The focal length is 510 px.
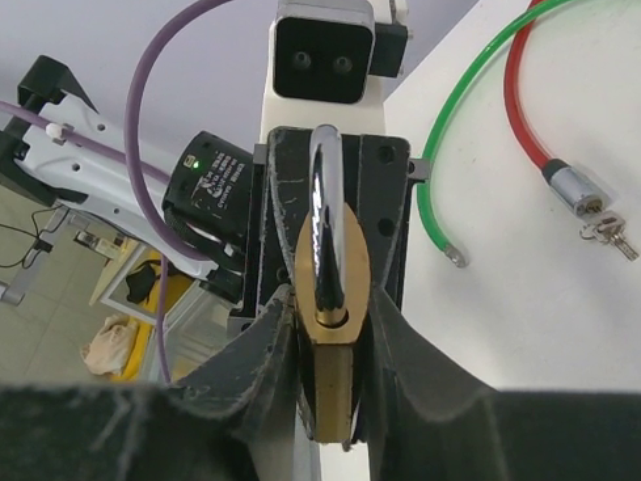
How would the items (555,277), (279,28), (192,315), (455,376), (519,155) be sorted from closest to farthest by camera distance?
(455,376) → (279,28) → (555,277) → (519,155) → (192,315)

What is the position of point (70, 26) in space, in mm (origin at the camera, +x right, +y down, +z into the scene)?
(-385, -329, 786)

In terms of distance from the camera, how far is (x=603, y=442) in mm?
32

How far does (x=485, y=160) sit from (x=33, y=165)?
40.1cm

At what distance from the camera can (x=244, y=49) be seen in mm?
815

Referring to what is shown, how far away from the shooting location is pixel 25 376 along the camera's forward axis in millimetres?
2682

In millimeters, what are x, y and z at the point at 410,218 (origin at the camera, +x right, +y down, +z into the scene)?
(101, -25, 569)

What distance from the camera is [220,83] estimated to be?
0.848m

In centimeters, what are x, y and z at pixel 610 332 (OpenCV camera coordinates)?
(18.7, 5.9, 32.2)

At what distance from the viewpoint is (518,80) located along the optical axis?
1.757 feet

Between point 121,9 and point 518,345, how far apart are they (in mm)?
737

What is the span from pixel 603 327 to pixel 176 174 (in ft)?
0.935

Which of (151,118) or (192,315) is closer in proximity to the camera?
(151,118)

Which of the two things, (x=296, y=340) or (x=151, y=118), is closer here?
(x=296, y=340)

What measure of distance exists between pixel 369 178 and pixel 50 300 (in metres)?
3.252

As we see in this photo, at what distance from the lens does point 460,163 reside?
0.544m

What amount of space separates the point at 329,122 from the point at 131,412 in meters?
0.213

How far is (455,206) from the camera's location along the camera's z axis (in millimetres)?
516

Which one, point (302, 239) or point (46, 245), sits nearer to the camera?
point (302, 239)

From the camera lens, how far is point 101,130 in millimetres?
379

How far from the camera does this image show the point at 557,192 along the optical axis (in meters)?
0.390

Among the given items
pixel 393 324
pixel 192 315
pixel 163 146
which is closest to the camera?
pixel 393 324

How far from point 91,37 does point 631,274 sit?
2.647 ft
